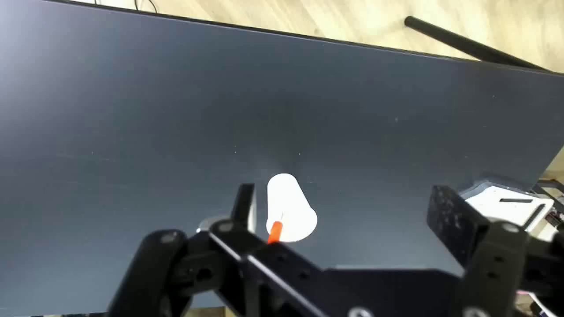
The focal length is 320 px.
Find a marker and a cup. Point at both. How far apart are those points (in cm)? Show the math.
Marker: at (275, 232), depth ≈ 55.9 cm
Cup: at (288, 198), depth ≈ 57.8 cm
Difference in the image plane ≈ 6.2 cm
Depth difference = 57.8 - 55.9 = 1.9 cm
Straight-line distance = √(difference in the image plane² + depth difference²) = √(6.2² + 1.9²) = 6.5 cm
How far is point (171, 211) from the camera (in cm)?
64.5
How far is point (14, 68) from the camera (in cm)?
45.3
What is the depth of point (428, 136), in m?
0.645
